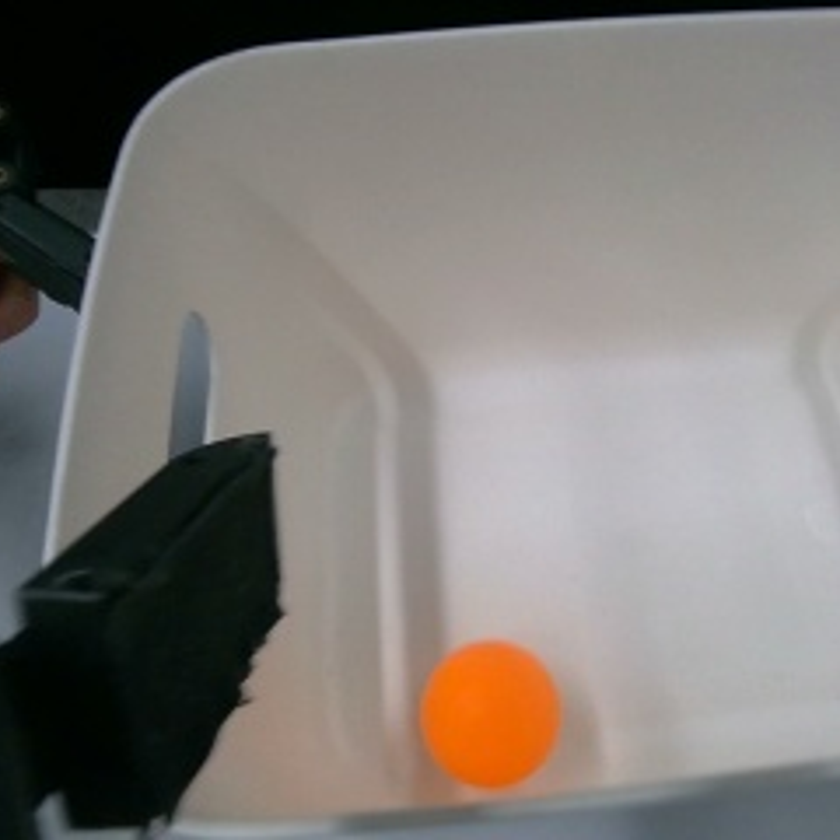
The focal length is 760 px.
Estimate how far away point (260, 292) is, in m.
0.23
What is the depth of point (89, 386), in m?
0.14
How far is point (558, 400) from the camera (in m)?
0.32
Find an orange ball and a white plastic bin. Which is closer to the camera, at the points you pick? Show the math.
Orange ball: at (491, 701), depth ≈ 22.7 cm
White plastic bin: at (593, 267), depth ≈ 28.3 cm
Compare the depths: 22.7 < 28.3
Closer to the camera: orange ball
